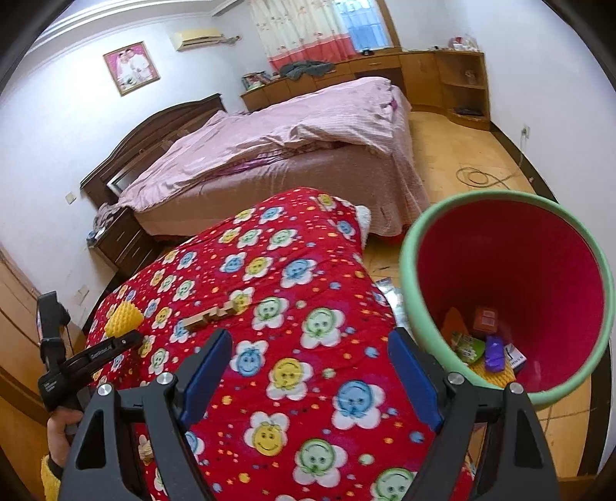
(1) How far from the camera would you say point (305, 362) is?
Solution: 181 millimetres
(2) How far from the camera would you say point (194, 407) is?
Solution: 66 millimetres
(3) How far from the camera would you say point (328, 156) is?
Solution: 737 millimetres
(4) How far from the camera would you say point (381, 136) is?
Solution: 641 millimetres
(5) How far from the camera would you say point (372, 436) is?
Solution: 125 millimetres
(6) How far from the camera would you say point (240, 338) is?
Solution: 220 millimetres
